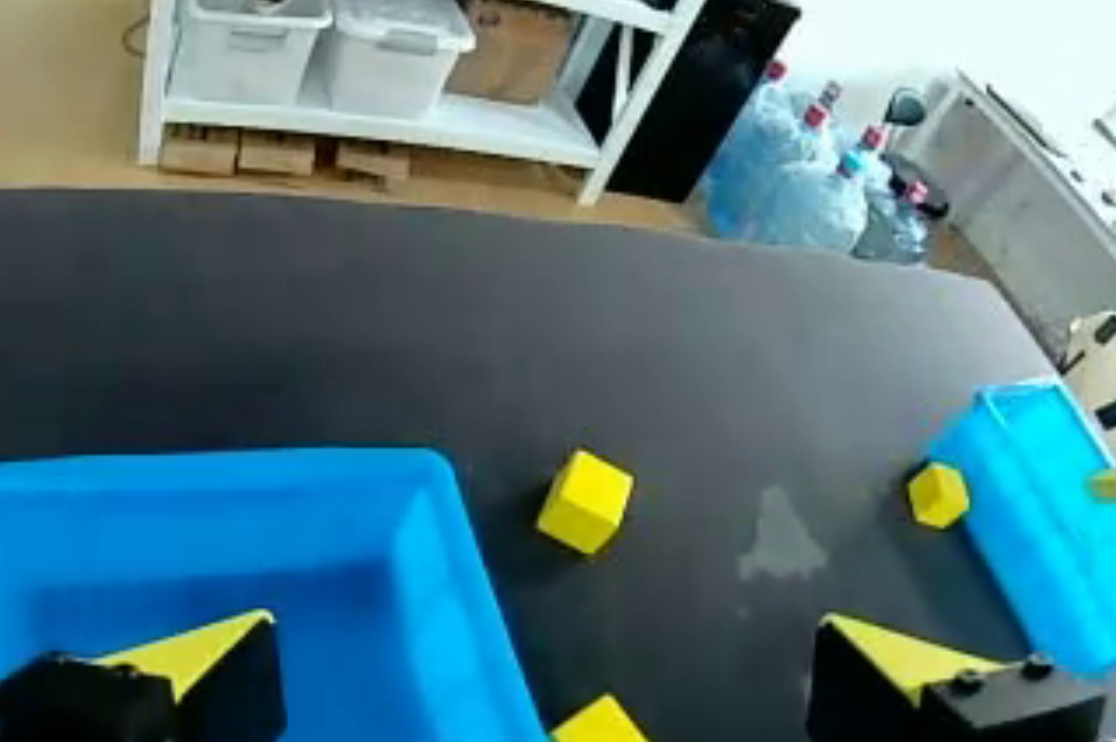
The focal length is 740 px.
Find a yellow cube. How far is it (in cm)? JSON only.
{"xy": [585, 509], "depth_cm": 31.7}
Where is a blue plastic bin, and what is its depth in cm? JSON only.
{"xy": [1082, 568], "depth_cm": 37.3}
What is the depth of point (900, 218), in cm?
182.3
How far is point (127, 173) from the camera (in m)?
1.350
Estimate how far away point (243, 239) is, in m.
0.380
